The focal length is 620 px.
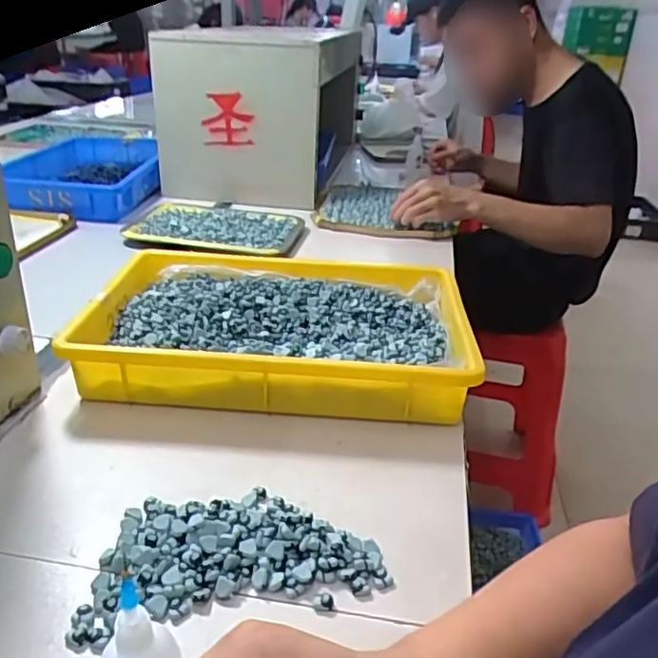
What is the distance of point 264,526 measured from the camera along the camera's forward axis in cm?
41.1

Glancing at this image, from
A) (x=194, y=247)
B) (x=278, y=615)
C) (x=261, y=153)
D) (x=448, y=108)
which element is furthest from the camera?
(x=448, y=108)

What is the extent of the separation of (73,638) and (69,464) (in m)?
0.169

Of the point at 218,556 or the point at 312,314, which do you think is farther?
the point at 312,314

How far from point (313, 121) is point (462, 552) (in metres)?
0.893

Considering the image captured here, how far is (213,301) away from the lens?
2.187 feet

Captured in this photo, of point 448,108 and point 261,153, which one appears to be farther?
point 448,108

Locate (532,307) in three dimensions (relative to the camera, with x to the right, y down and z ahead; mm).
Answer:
(433, -46, 1316)

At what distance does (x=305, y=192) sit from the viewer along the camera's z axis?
48.35 inches

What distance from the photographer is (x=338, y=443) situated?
52.5 cm

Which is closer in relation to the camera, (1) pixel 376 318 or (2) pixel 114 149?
(1) pixel 376 318

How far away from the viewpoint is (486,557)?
56.09 inches

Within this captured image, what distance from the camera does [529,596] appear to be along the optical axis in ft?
0.994

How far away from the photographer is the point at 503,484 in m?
1.524

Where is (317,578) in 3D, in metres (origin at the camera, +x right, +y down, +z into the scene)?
(-0.007, 0.157, 0.389)

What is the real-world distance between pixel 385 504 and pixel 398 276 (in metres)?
0.334

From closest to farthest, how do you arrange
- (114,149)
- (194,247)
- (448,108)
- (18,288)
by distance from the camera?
(18,288)
(194,247)
(114,149)
(448,108)

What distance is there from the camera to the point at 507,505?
152.2cm

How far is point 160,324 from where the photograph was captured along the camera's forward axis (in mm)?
619

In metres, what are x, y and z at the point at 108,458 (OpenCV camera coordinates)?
(-0.175, 0.103, 0.490)

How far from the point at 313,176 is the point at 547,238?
17.83 inches

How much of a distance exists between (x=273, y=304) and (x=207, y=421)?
0.185m

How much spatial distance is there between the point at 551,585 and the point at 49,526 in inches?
12.81
